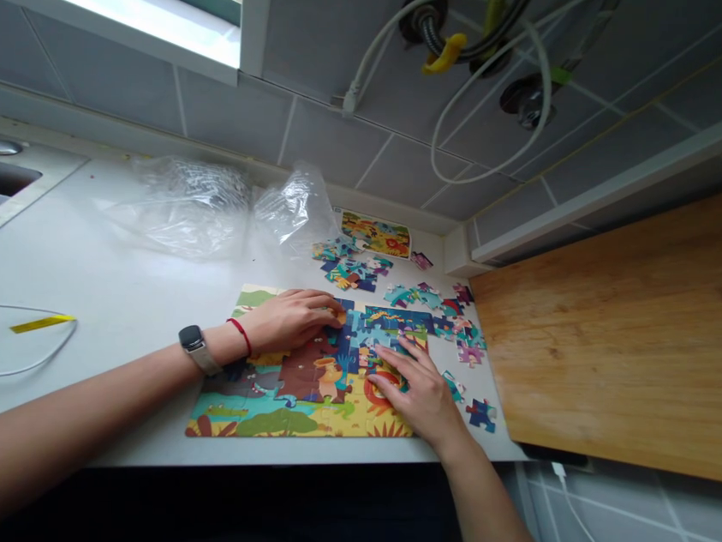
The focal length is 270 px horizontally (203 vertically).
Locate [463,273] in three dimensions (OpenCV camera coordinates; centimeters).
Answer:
(21.2, 0.6, 55.9)

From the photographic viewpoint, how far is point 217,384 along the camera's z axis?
308 millimetres

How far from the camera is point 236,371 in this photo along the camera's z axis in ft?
1.048

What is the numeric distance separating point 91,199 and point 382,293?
18.53 inches

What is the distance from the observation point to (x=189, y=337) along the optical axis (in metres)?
0.273

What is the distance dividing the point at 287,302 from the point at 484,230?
0.432m

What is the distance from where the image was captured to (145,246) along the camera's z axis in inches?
13.90

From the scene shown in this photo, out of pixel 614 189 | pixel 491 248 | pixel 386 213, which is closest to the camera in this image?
pixel 614 189

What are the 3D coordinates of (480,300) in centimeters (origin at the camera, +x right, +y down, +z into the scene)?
(24.0, 7.6, 54.6)

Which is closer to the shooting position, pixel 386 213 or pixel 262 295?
pixel 262 295

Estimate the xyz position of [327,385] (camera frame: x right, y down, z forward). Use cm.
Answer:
(-4.4, 19.9, 35.5)

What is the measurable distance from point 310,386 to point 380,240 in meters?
0.356

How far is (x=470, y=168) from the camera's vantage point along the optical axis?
0.456 metres

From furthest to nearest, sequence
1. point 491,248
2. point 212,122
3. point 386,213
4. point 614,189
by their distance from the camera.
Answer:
point 386,213
point 491,248
point 212,122
point 614,189

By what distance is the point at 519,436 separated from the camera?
0.412 metres

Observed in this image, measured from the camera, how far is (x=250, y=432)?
0.984 ft

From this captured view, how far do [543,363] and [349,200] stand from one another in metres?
0.498

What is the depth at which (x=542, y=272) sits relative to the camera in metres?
0.463

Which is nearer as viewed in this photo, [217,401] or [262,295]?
[217,401]

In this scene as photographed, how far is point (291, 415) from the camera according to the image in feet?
1.060

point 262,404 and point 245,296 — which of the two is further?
point 245,296

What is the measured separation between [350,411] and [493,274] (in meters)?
0.412

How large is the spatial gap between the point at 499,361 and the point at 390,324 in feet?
0.672
